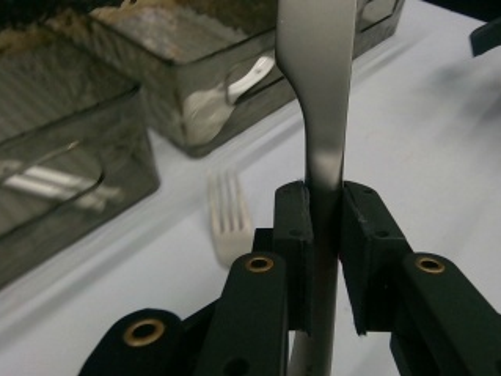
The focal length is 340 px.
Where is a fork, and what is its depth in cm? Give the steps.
Pixel: (231, 230)
Edge pixels: (210, 222), (248, 214)
Size in the image = sqrt((248 - 210)^2 + (222 - 214)^2) = 39 px
Real size: about 2.5 cm
Depth = focal length * real size / size in the image = 340 * 2.5 / 39 = 21.8 cm
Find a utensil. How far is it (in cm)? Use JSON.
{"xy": [209, 106], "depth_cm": 23.4}
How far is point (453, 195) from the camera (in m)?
0.255
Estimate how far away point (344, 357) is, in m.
0.174
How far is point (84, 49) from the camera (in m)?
0.201
